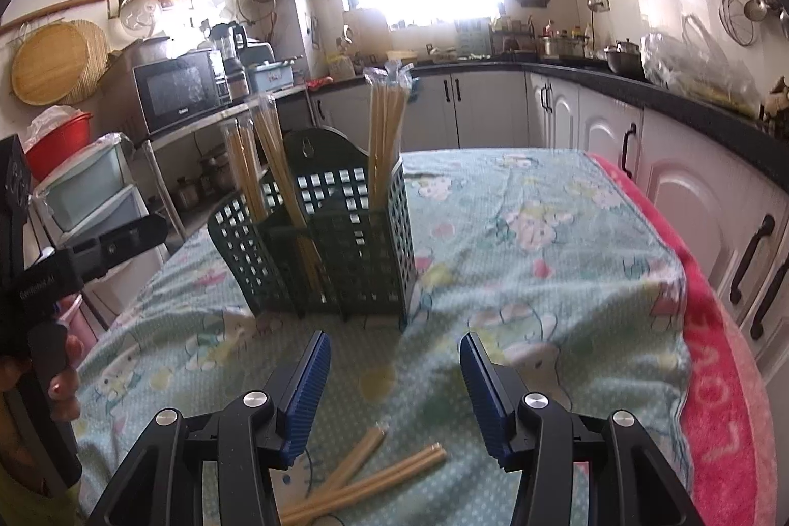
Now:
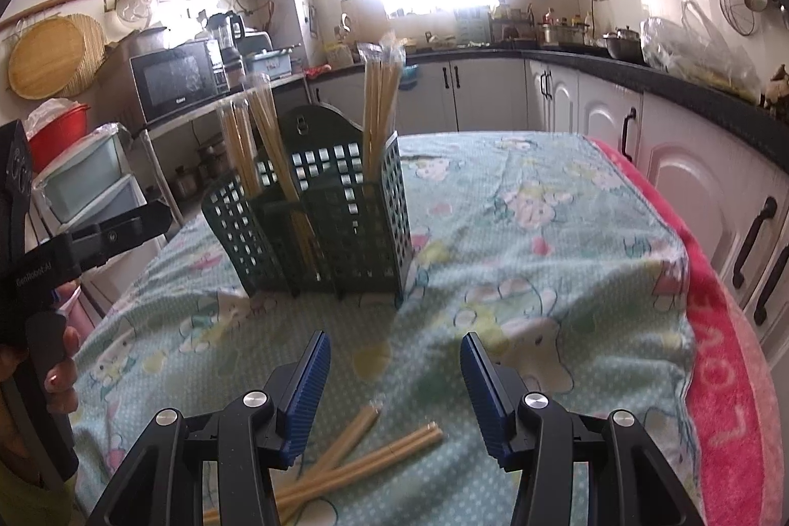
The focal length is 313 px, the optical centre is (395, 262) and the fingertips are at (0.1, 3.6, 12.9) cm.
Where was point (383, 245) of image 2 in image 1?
[388, 271]
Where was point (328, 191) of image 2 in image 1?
[335, 217]
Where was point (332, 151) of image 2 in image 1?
[337, 175]
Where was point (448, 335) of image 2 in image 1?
[451, 360]
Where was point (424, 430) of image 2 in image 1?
[428, 451]
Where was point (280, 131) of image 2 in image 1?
[285, 153]
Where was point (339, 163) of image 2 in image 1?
[344, 187]
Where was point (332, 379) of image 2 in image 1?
[339, 400]
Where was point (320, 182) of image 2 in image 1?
[326, 207]
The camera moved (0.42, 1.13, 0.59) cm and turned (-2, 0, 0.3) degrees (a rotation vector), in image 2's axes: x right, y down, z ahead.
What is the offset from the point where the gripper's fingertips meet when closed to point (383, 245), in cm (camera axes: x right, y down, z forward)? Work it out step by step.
Same point in image 1: (388, 271)
Lens distortion: small
Corrected for the turn = (388, 271) rotated by (2, 0, -0.3) degrees = (388, 260)
Disparity in y = 260 - 245 = 15 px
Pixels from centre = 260 - 262 = -2 px
Depth = (focal length · move down - pixels from centre · move ahead) / disparity = (313 · 1.13 - (-2) · 0.59) / 15 = (353.69 - (-1.18)) / 15 = 354.87 / 15 = 23.7 cm
Right of the camera = (x - centre x) · depth / focal length = (383 - 395) · 23.7 / 313 = -0.9 cm
Down from the camera = (y - centre y) · depth / focal length = (245 - 262) · 23.7 / 313 = -1.3 cm
From the fingertips = (right, down, depth) - fingertips = (-0.9, -1.3, 23.7) - (0.1, 3.6, 12.9) = (-1.0, -4.9, 10.8) cm
Between the fingers? no
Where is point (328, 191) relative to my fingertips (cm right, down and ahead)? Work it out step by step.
Same point in image 1: (335, 217)
Lens distortion: too large to triangulate
Depth by eye ≈ 21.7 cm
Right of the camera ≈ -4.8 cm
Down from the camera ≈ -5.2 cm
From the fingertips = (right, down, depth) - fingertips = (-4.8, -5.2, 21.7) - (0.1, 3.6, 12.9) = (-4.9, -8.8, 8.8) cm
Between the fingers? no
